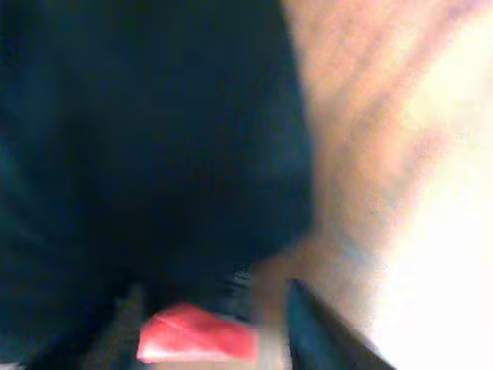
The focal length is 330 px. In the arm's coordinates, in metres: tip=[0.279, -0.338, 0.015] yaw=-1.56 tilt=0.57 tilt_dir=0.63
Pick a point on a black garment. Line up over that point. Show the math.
Black garment: pixel (99, 147)
Where the gripper would land: (235, 286)
Gap right in the picture ≈ -0.046 m
Gap up in the picture ≈ 0.048 m
Picture right, in the arm's axes = (cos(yaw), sin(yaw)) = (cos(-1.56), sin(-1.56)) = (0.011, -1.000)
Picture up, in the arm's axes = (-sin(yaw), cos(yaw)) = (1.000, 0.011)
Move = gap right × picture right + gap up × picture up = -0.046 × (0.011, -1.000) + 0.048 × (1.000, 0.011) = (0.047, 0.047) m
Goal = tip + move = (0.279, -0.338) + (0.047, 0.047) = (0.326, -0.291) m
Length of the move = √(0.047² + 0.047²) = 0.066 m
Lined up before moving (within 0.02 m)? 0.066 ≥ 0.02, so no
